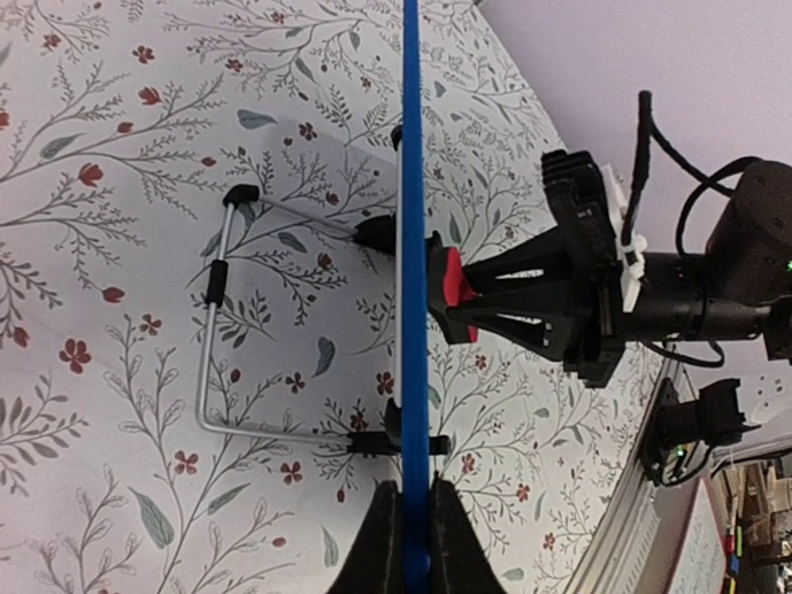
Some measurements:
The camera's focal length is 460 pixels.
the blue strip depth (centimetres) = 10.8
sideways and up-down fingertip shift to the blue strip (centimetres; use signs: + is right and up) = -0.1, 4.0
